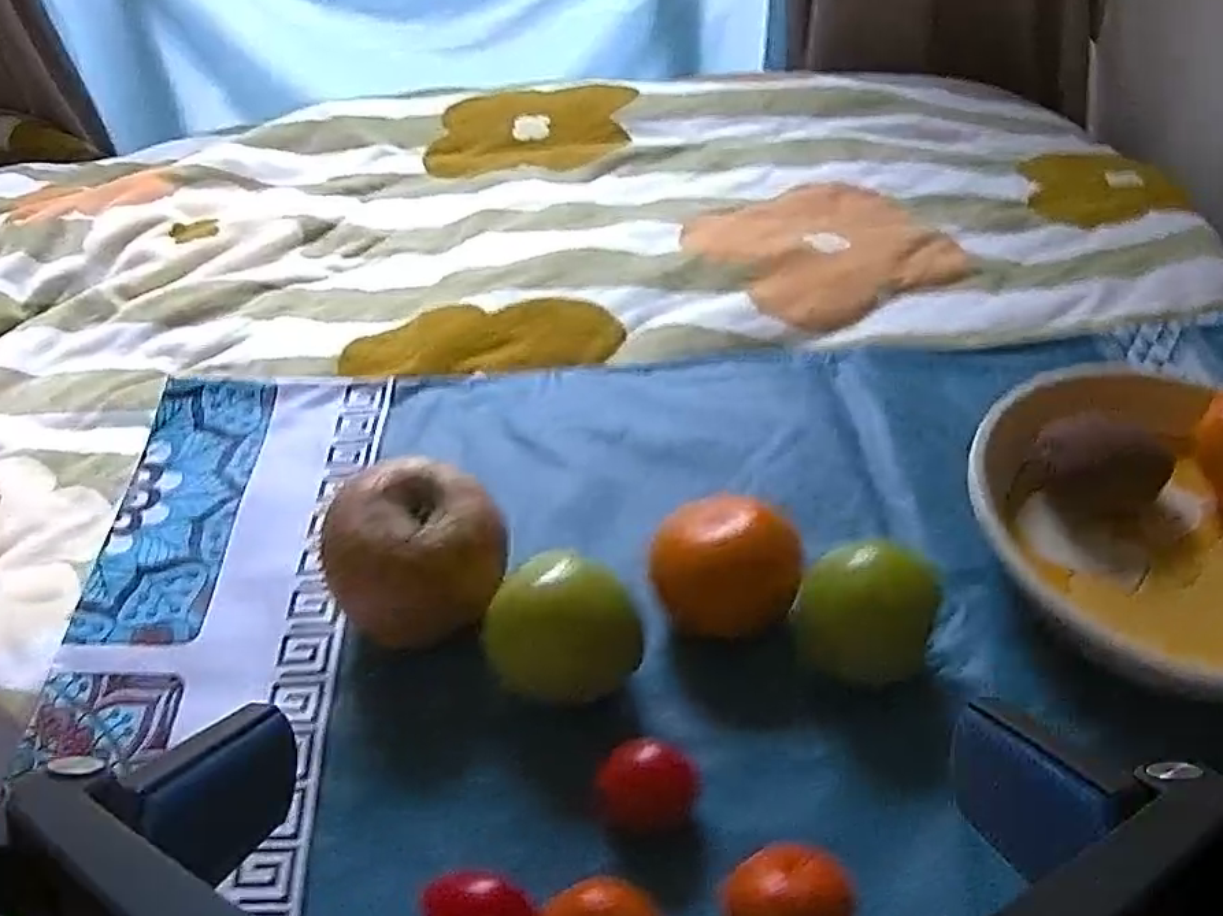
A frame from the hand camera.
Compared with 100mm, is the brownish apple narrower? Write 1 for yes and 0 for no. 1
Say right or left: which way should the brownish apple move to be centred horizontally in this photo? right
